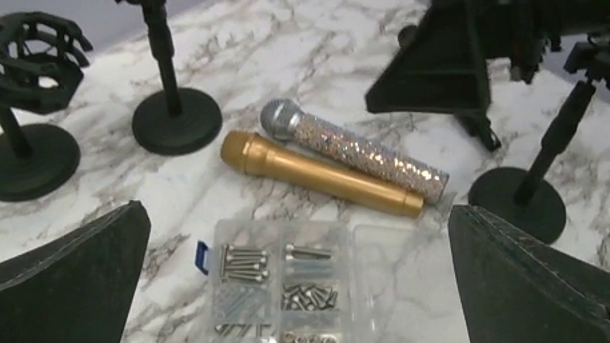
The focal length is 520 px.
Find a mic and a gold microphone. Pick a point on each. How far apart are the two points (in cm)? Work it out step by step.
Mic: at (286, 122), depth: about 61.8 cm
Gold microphone: at (250, 154), depth: about 58.2 cm
Gap across the image: about 5.3 cm
Depth gap = 61.8 - 58.2 = 3.6 cm
Straight-line distance = sqrt(gap across the image^2 + depth gap^2) = sqrt(5.3^2 + 3.6^2) = 6.4 cm
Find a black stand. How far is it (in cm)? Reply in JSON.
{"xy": [179, 120], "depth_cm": 64.1}
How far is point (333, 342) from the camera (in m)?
0.48
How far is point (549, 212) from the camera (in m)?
0.59
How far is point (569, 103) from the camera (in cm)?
47.8
